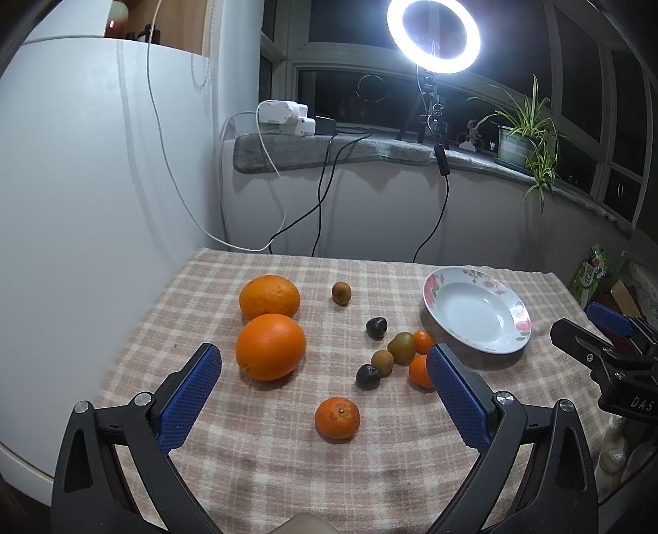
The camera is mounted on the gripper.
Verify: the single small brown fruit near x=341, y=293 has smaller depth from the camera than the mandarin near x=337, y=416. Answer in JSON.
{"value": false}
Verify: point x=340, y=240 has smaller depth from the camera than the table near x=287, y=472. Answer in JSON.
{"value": false}
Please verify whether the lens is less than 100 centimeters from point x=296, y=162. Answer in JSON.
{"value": true}
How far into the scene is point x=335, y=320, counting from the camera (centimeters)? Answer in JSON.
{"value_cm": 32}
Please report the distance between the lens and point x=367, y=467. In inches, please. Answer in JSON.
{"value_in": 7}
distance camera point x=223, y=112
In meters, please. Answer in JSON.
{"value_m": 0.46}
